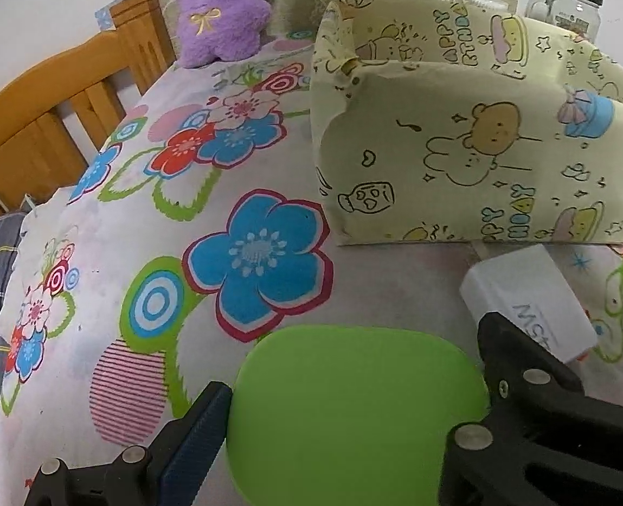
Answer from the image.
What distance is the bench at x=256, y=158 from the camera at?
0.235 meters
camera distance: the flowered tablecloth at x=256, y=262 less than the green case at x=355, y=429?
no
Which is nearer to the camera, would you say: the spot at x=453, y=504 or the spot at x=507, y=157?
the spot at x=453, y=504
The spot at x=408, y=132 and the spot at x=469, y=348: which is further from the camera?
the spot at x=469, y=348
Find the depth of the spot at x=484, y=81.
0.088 meters
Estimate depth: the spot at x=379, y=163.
0.123 meters
